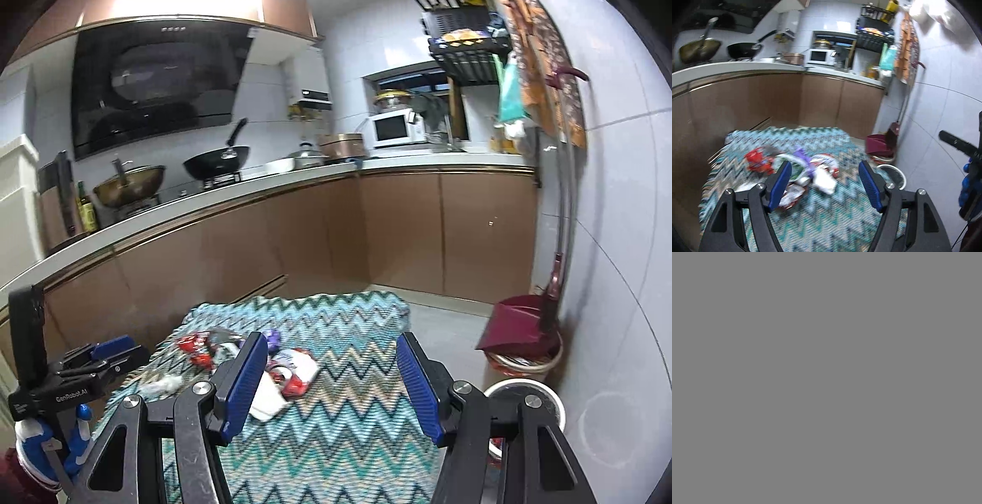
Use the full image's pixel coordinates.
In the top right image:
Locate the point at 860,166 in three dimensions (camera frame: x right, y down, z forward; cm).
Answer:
(3.5, 3.5, 10.9)

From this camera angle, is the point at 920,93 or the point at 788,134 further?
the point at 920,93

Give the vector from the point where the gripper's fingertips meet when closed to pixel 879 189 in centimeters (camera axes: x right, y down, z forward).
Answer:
(3.8, 0.7, -6.0)

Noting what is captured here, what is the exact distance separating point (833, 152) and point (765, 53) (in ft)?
4.821

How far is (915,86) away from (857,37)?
88.0 centimetres

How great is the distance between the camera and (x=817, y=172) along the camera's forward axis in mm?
319

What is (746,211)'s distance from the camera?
0.625 ft

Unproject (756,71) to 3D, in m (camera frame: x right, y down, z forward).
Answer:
(-0.377, -0.325, 0.515)

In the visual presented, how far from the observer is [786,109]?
1.042 m

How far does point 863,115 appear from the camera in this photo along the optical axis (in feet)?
4.218

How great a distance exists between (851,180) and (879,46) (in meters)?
1.513

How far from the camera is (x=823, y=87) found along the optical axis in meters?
1.236

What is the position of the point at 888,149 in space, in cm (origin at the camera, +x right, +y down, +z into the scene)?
(48.4, 14.2, 82.7)

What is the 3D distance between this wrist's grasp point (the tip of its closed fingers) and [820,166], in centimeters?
23.6

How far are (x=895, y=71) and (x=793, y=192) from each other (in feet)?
3.576

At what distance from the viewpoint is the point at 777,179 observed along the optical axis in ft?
0.265

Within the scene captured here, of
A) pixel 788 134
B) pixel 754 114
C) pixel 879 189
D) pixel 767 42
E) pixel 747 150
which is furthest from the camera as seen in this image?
pixel 767 42

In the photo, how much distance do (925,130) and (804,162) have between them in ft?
2.442

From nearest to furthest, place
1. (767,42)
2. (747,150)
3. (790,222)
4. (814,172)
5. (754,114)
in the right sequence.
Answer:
(790,222) → (814,172) → (747,150) → (754,114) → (767,42)

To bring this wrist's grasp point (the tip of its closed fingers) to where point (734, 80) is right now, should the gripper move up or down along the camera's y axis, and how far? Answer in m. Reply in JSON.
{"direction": "up", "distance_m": 0.263}

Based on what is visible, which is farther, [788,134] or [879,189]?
[788,134]

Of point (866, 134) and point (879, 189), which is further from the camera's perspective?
point (866, 134)

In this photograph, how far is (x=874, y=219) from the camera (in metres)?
0.232

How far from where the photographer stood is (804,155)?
35.0 centimetres

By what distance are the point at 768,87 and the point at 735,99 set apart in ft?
0.927

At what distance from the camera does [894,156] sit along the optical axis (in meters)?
0.842

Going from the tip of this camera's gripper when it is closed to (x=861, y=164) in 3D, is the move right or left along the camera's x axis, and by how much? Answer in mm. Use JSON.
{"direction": "right", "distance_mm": 35}
